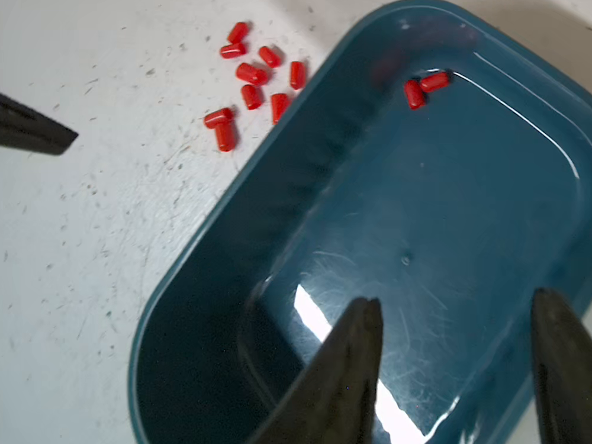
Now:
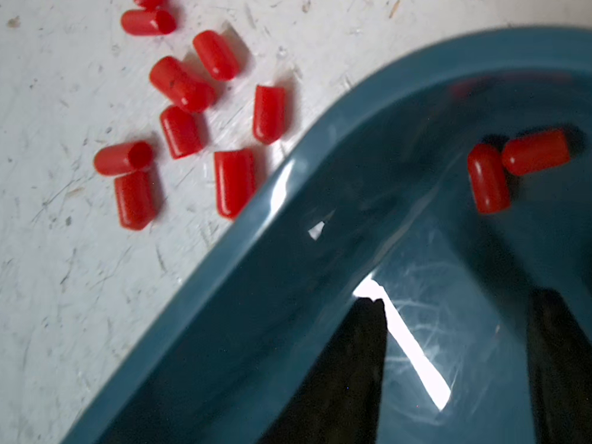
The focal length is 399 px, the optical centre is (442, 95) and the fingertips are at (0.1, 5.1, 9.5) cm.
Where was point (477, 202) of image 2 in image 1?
[409, 104]
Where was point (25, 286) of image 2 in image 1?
[149, 214]
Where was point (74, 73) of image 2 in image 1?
[187, 88]
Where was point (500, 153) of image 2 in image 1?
[418, 82]
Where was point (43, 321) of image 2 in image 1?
[160, 230]
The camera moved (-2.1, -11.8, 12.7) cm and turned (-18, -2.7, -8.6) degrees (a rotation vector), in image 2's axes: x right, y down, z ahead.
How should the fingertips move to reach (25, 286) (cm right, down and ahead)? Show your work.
Same point in image 1: (149, 214)
Lens distortion: small
With the camera's turn undone = (149, 214) rotated by (18, 2.7, 8.6) degrees = (179, 43)
Parallax in y = 43 - 286 = -243 px
Pixels from centre = 43 - 95 = -52 px
Depth = (focal length * move down - pixels from centre * move ahead) / parallax = (399 * (-11.8) - (-52) * 12.7) / (-243) = (-4708.2 - (-660.4)) / (-243) = -4047.8 / (-243) = 16.7 cm
Right of the camera ≈ -17.5 cm
Down from the camera ≈ 7.5 cm
Offset = (right, down, depth) - fingertips = (-17.5, 7.5, 16.7) - (0.1, 5.1, 9.5) = (-17.6, 2.4, 7.2) cm
Between the fingers? no
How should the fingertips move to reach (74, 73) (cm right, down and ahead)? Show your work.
Same point in image 1: (187, 88)
Lens distortion: small
With the camera's turn undone = (187, 88) rotated by (18, 2.7, 8.6) degrees = (209, -79)
Parallax in y = -79 - 73 = -152 px
Pixels from centre = -79 - 95 = -174 px
Depth = (focal length * move down - pixels from centre * move ahead) / parallax = (399 * (-11.8) - (-174) * 12.7) / (-152) = (-4708.2 - (-2209.8)) / (-152) = -2498.4 / (-152) = 16.4 cm
Right of the camera = (x - centre x) * depth / focal length = (74 - 442) * 16.4 / 399 = -15.1 cm
Down from the camera = (y - centre y) * depth / focal length = (73 - 95) * 16.4 / 399 = -0.9 cm
Offset = (right, down, depth) - fingertips = (-15.1, -0.9, 16.4) - (0.1, 5.1, 9.5) = (-15.2, -6.0, 6.9) cm
Between the fingers? no
